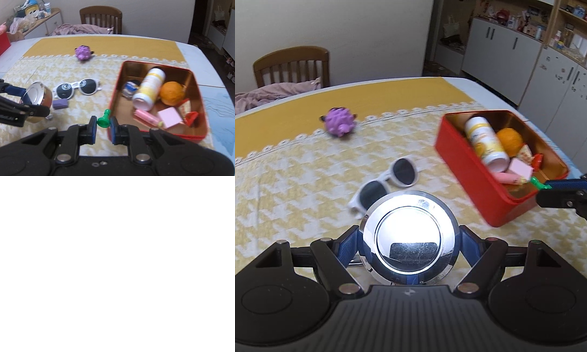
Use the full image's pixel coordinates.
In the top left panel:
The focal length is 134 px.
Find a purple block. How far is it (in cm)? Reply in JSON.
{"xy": [59, 103], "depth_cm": 30.5}
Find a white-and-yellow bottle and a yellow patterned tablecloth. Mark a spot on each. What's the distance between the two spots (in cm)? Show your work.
White-and-yellow bottle: pixel (149, 89), depth ≈ 26.2 cm
Yellow patterned tablecloth: pixel (78, 73), depth ≈ 40.1 cm
Offset in the image plane ≈ 17.7 cm
Depth offset = 40.1 − 26.2 = 13.9 cm
Total distance = √(offset in the image plane² + depth offset²) = √(17.7² + 13.9²) = 22.5 cm
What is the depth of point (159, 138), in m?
0.074
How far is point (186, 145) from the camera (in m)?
0.061
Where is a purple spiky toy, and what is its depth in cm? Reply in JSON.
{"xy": [83, 53], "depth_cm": 41.8}
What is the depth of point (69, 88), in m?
0.329
